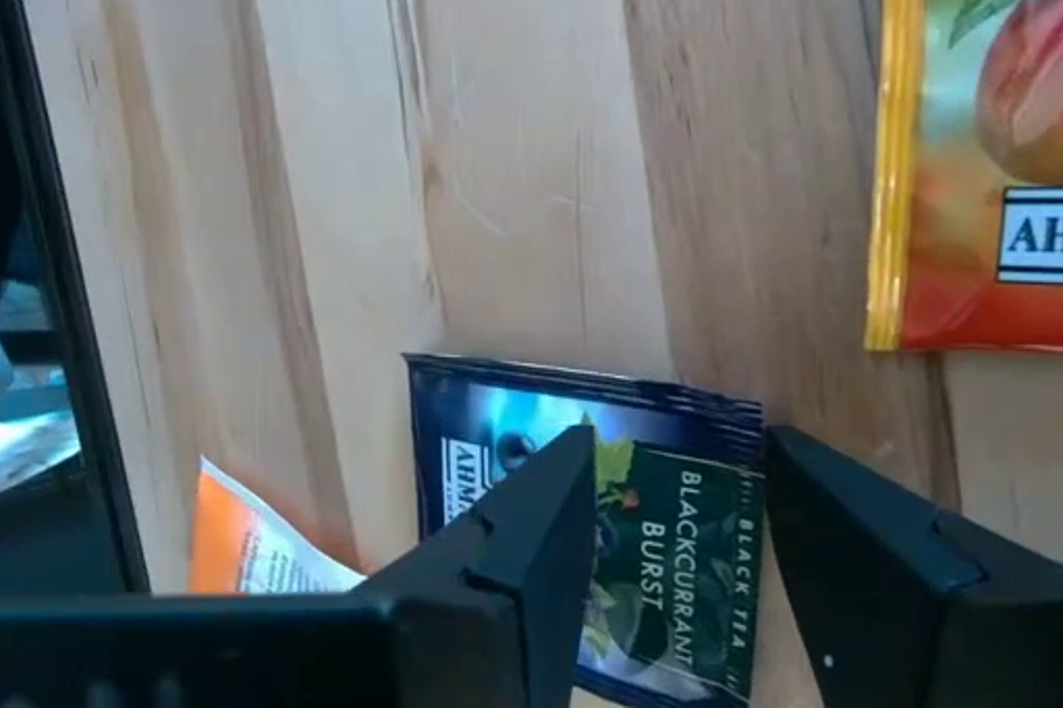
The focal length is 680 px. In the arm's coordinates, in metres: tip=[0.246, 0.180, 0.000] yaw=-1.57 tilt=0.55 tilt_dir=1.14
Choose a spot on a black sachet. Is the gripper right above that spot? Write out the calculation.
Black sachet: at (611, 522)
Where the gripper would land: (703, 443)
Gap right in the image ≈ -0.017 m
Gap up in the image ≈ -0.017 m
Image right, in the arm's axes = (cos(yaw), sin(yaw)) = (cos(-1.57), sin(-1.57)) = (0.001, -1.000)
Image up, in the arm's axes = (-sin(yaw), cos(yaw)) = (1.000, 0.001)
Move = gap right · image right + gap up · image up = -0.017 · (0.001, -1.000) + (-0.017) · (1.000, 0.001) = (-0.017, 0.017) m
New position = tip + move = (0.246, 0.180) + (-0.017, 0.017) = (0.229, 0.197) m
Length of the move = √((-0.017)² + 0.017²) = 0.024 m
Lined up (within 0.02 m)? 0.024 ≥ 0.02, so no
